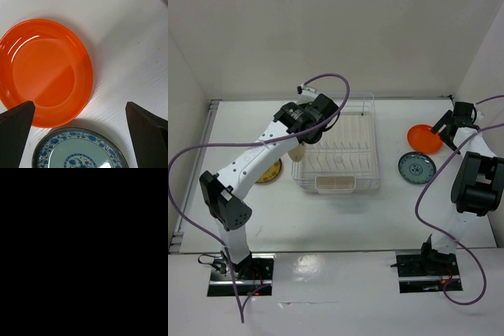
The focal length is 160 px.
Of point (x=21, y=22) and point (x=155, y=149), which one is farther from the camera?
point (x=21, y=22)
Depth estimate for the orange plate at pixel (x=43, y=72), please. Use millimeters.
232 mm
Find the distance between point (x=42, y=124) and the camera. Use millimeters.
236 mm
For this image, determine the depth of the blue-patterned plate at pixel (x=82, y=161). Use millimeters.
246 mm
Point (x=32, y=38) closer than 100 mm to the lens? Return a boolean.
false
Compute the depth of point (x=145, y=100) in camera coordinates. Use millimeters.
212 mm
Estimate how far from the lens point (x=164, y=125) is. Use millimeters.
87 mm
